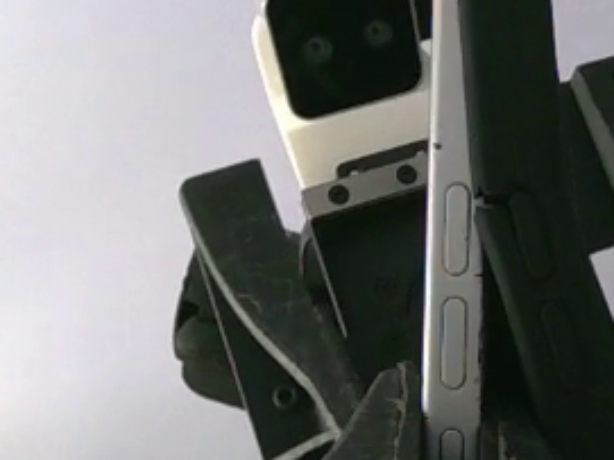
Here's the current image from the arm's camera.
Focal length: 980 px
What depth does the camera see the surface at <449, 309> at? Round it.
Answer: 12 centimeters
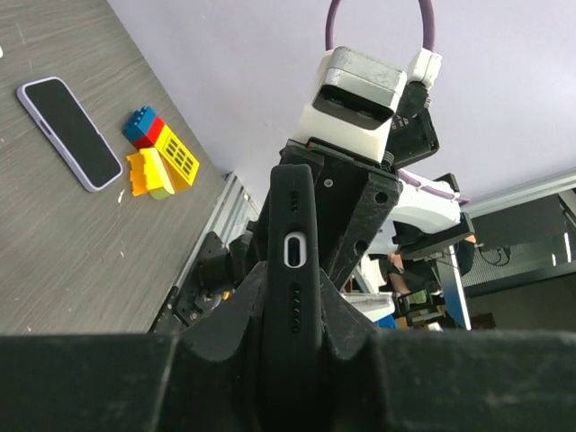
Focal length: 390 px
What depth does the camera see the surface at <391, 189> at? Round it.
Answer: 23 centimeters
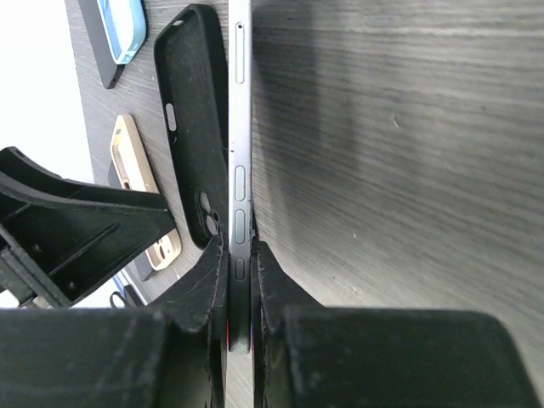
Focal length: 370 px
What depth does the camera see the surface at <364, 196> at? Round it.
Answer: 15 centimeters
